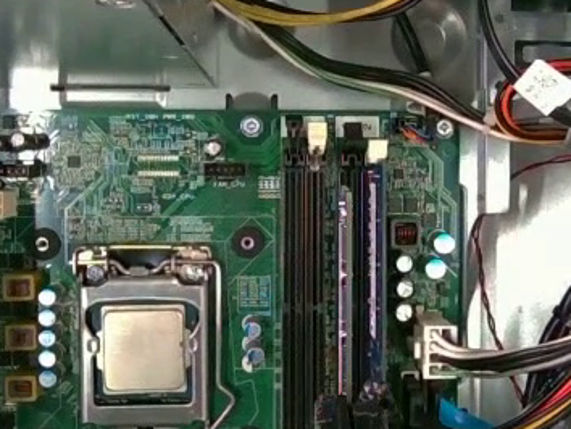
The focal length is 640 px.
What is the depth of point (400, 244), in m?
0.24
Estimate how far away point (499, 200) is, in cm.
25.0
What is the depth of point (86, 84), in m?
0.24
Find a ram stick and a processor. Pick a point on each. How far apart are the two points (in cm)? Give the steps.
Ram stick: pixel (371, 260), depth ≈ 22.8 cm
Processor: pixel (145, 352), depth ≈ 23.1 cm
Offset across the image ≈ 8.8 cm
Depth offset = 23.1 - 22.8 = 0.3 cm
Distance = √(offset across the image² + depth offset²) = √(8.8² + 0.3²) = 8.8 cm
